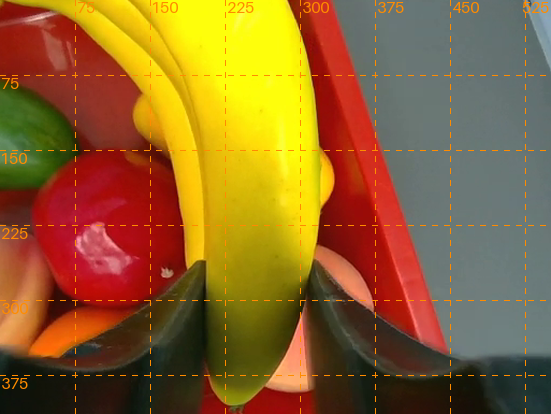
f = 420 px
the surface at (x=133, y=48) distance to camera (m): 0.14
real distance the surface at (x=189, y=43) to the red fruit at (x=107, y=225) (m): 0.11
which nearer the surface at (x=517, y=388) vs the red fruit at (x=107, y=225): surface at (x=517, y=388)
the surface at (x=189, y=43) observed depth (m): 0.10
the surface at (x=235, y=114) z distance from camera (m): 0.10
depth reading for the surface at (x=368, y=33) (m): 0.30
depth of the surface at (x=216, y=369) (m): 0.13
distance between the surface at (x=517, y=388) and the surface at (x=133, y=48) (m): 0.14
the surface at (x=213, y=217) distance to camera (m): 0.12
